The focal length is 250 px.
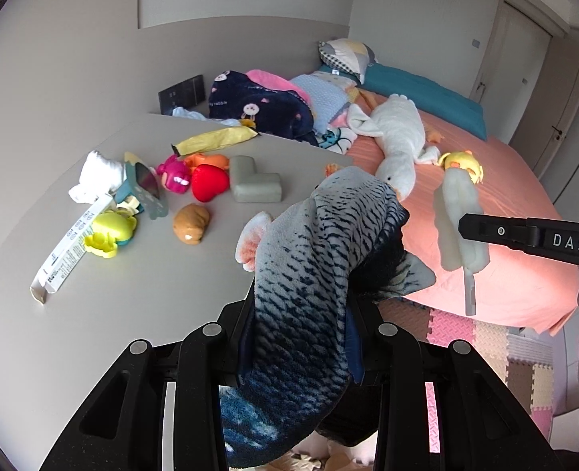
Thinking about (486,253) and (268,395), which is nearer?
(268,395)

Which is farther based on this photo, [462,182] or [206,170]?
[206,170]

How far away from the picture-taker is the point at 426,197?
79.2cm

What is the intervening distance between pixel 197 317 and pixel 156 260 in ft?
0.27

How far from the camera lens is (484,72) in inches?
88.13

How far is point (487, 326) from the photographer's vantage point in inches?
36.29

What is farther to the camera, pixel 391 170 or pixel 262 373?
pixel 391 170

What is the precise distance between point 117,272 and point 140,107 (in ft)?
1.43

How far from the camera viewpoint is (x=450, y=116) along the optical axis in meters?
1.39

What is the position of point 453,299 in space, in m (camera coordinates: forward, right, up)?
(0.882, 0.708, -0.285)

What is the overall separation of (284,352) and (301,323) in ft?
0.04

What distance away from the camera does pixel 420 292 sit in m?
0.93

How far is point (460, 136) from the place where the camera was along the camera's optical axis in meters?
1.27

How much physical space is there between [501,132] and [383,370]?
4734 mm

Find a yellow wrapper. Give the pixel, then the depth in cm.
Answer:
(217, 139), 35.9 cm

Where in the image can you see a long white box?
(73, 245)

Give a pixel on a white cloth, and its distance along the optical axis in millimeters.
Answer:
[97,172], 243 millimeters

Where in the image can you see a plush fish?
(312,261)

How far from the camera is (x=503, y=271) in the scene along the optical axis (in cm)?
69.2

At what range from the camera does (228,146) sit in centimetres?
37.8

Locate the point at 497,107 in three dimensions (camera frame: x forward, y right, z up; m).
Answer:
(2.488, 3.316, 2.043)
